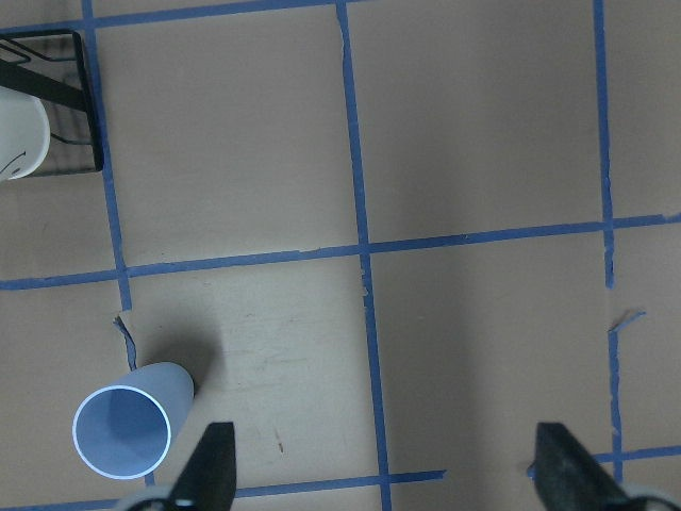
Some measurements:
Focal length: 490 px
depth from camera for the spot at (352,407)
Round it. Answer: approx. 50 centimeters
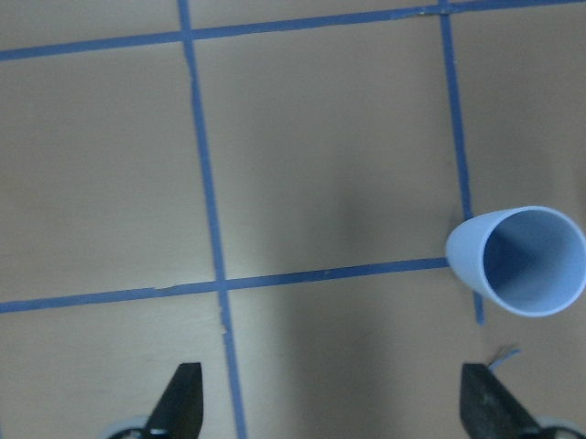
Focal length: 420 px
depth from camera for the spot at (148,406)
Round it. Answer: approx. 40 centimeters
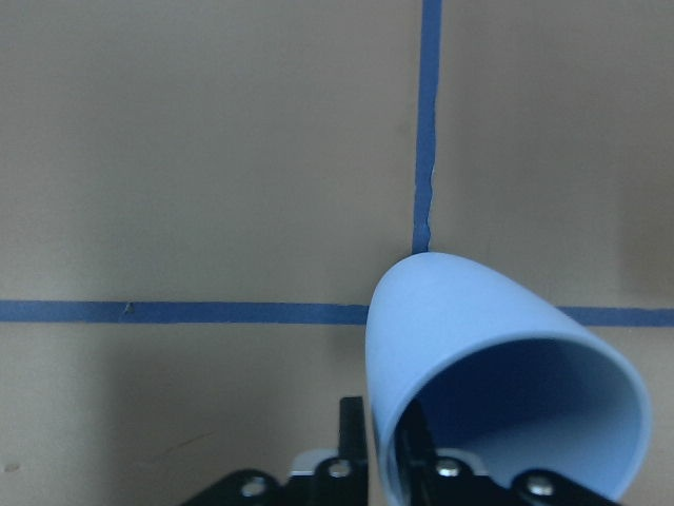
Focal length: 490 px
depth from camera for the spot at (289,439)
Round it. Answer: approx. 24 centimeters
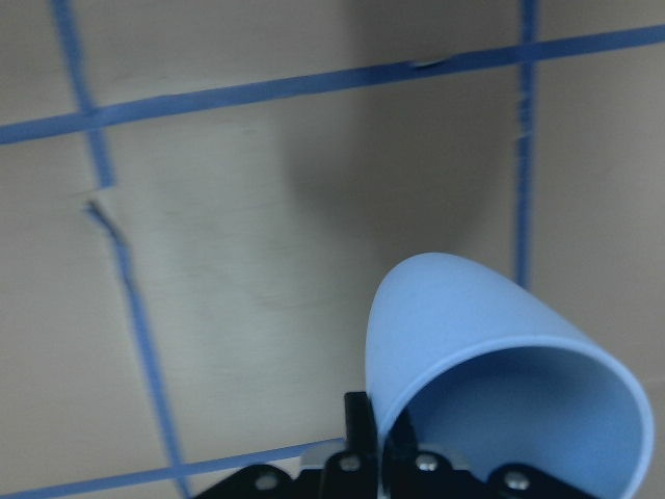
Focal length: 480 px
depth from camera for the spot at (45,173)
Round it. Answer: approx. 26 centimeters
